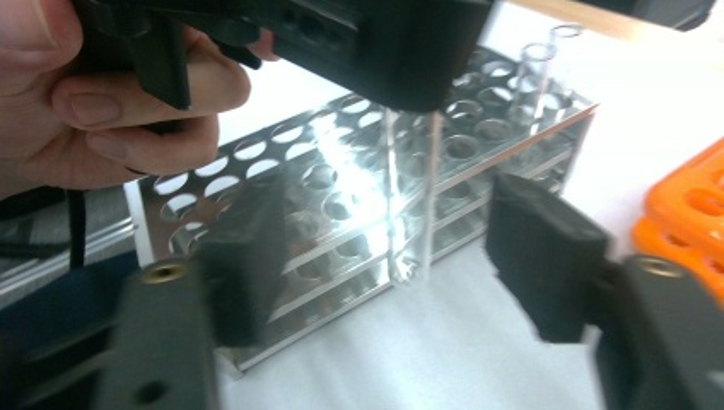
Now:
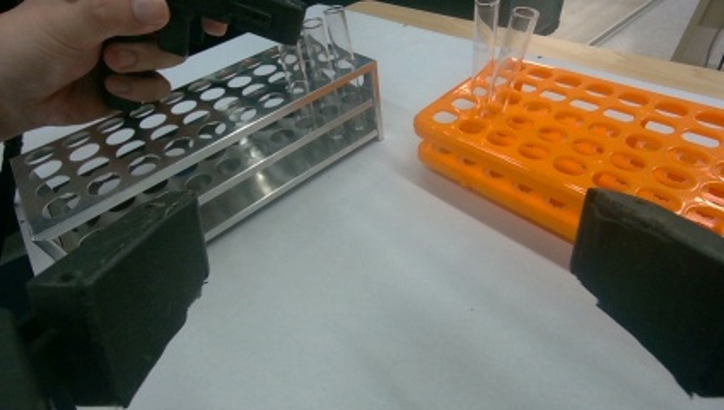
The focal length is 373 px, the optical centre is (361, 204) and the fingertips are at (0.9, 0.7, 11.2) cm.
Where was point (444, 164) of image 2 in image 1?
[670, 259]
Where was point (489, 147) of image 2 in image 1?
out of view
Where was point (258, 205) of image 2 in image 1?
[380, 289]
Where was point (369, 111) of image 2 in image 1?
[561, 163]
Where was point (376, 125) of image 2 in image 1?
[563, 177]
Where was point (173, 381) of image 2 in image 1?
out of view
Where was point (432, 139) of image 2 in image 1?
[662, 220]
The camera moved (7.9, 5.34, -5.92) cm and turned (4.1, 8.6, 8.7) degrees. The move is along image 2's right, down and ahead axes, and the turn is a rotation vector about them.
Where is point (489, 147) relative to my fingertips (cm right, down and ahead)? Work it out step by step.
Same point in image 1: out of view, so can't triangulate
Estimated depth ≈ 23.4 cm
Right of the camera = (x - centre x) × depth / focal length = (489 - 361) × 23.4 / 373 = 8.0 cm
Down from the camera = (y - centre y) × depth / focal length = (147 - 204) × 23.4 / 373 = -3.6 cm
Offset = (right, down, depth) - fingertips = (8.0, -3.6, 23.4) - (0.9, 0.7, 11.2) = (7.1, -4.3, 12.2) cm
Between the fingers? no
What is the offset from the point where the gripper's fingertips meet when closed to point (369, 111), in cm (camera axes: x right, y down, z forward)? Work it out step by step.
Same point in image 1: (561, 163)
Lens distortion: small
Without the rotation = (561, 163) rotated by (-4.1, -8.6, -8.7) degrees = (487, 168)
Parallax in x = 487 - 369 = 118 px
Pixels from centre = 487 - 361 = 126 px
Depth = (focal length × move right - pixels from centre × move ahead) / parallax = (373 × 7.9 - 126 × (-5.92)) / 118 = (2946.7 - (-745.92)) / 118 = 3692.62 / 118 = 31.3 cm
Right of the camera = (x - centre x) × depth / focal length = (369 - 361) × 31.3 / 373 = 0.7 cm
Down from the camera = (y - centre y) × depth / focal length = (111 - 204) × 31.3 / 373 = -7.8 cm
Offset = (right, down, depth) - fingertips = (0.7, -7.8, 31.3) - (0.9, 0.7, 11.2) = (-0.2, -8.5, 20.1) cm
Between the fingers? no
